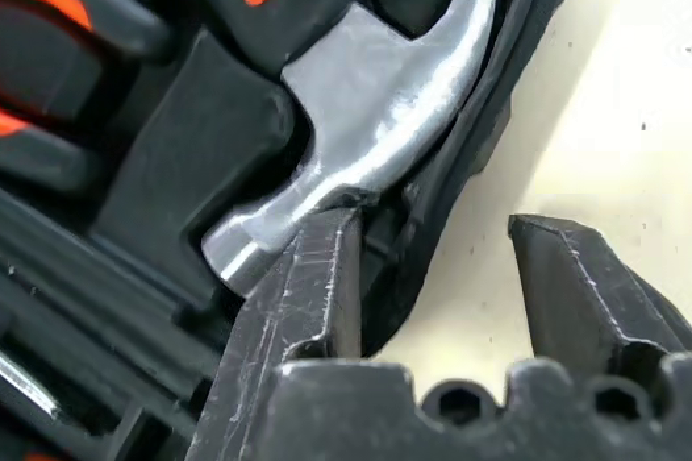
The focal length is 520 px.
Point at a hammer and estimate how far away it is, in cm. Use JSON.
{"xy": [378, 92], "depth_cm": 10.8}
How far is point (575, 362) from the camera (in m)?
0.078
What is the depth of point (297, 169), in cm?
11.1
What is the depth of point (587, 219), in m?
0.106
